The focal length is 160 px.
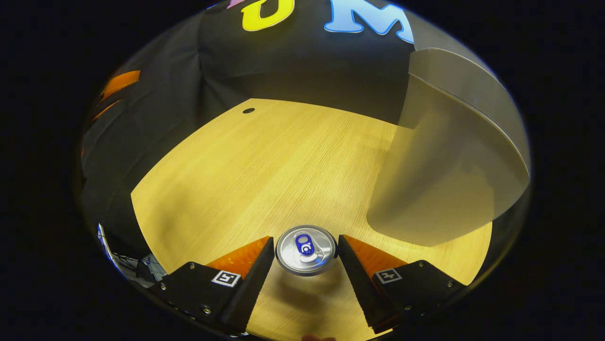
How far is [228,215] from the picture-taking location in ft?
0.850

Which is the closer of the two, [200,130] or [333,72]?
[333,72]

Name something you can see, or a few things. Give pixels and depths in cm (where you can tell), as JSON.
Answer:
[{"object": "pale grey bin", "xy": [449, 189]}, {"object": "can", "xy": [306, 249], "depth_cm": 11.8}, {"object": "light wooden desktop", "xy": [265, 171], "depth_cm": 32.6}]

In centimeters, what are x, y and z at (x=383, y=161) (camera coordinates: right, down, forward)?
(19.2, -3.7, 32.3)

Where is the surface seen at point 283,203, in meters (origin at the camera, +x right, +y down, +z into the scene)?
(-0.036, 0.059, 0.273)

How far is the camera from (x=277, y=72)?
0.453 meters

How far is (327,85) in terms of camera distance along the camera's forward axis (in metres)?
0.427

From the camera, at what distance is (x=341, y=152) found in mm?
349

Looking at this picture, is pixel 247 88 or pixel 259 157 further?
pixel 247 88

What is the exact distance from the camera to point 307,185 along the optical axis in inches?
11.59

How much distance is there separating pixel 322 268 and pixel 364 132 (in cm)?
40.5

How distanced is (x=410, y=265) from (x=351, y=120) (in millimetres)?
479

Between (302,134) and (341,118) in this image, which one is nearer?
(302,134)

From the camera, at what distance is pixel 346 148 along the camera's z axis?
1.171ft

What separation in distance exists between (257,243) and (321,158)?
256mm

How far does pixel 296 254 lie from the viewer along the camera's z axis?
11.8 centimetres

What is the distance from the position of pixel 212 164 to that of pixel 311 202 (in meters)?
0.288

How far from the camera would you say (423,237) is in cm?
16.0
